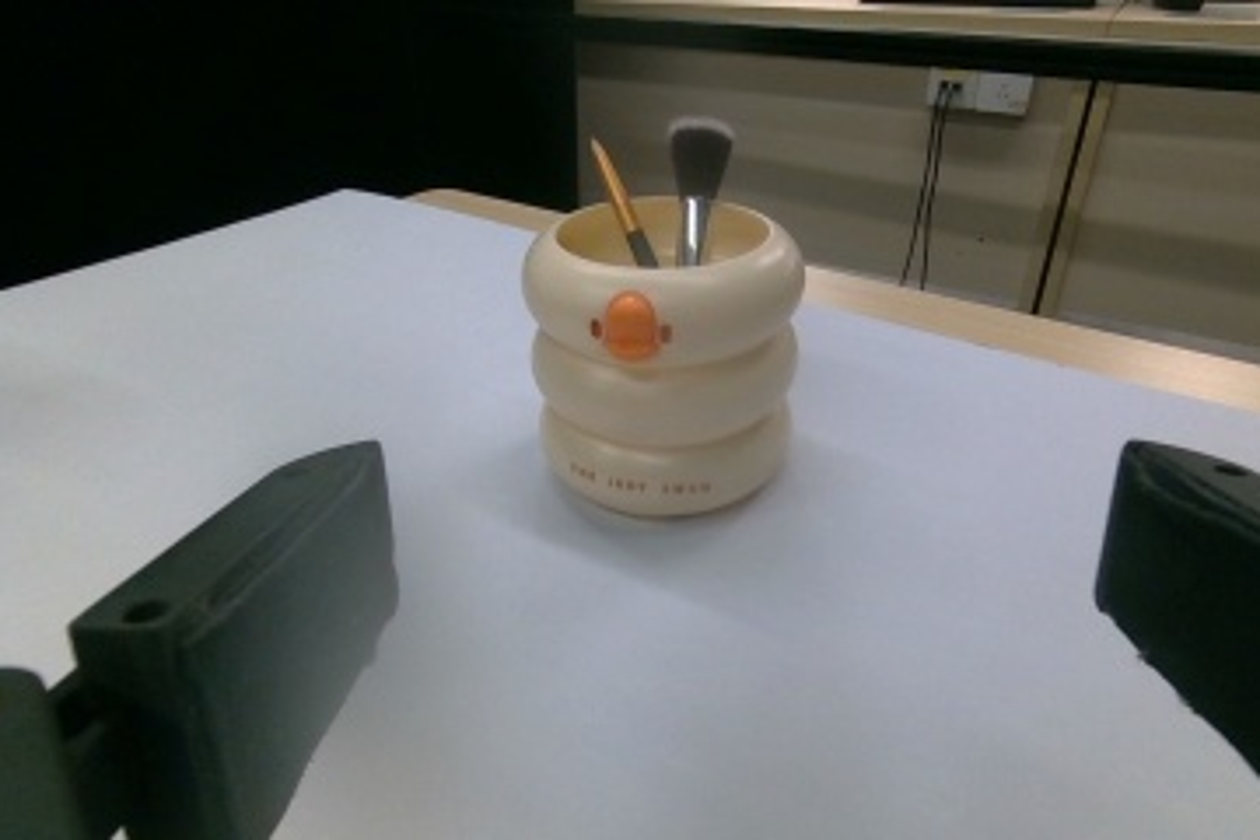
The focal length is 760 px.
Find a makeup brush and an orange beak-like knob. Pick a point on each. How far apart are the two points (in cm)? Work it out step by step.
Makeup brush: pixel (694, 166), depth ≈ 29.2 cm
Orange beak-like knob: pixel (631, 327), depth ≈ 23.8 cm
Offset across the image ≈ 7.2 cm
Depth offset = 29.2 − 23.8 = 5.4 cm
Total distance = √(offset across the image² + depth offset²) = √(7.2² + 5.4²) = 9.0 cm
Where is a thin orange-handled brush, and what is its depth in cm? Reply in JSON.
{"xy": [617, 201], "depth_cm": 29.9}
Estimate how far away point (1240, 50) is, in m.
0.86
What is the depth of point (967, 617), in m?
0.25
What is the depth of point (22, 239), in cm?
95.3
